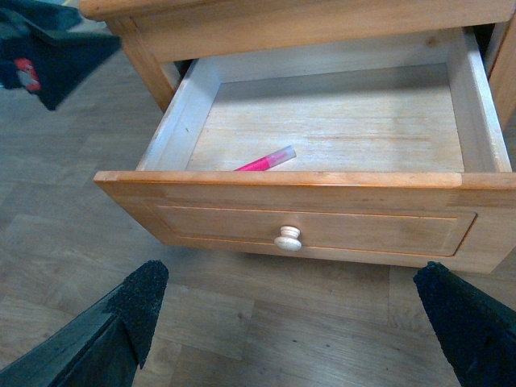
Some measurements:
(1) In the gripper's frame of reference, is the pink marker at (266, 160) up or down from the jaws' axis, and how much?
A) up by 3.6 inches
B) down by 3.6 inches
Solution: B
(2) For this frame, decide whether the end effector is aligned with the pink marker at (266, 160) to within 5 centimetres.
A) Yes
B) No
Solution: B
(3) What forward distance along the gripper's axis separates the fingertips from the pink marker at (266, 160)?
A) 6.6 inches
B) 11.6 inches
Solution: B
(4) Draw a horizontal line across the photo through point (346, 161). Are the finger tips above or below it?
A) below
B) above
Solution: A
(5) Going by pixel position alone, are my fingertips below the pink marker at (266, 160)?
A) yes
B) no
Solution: A
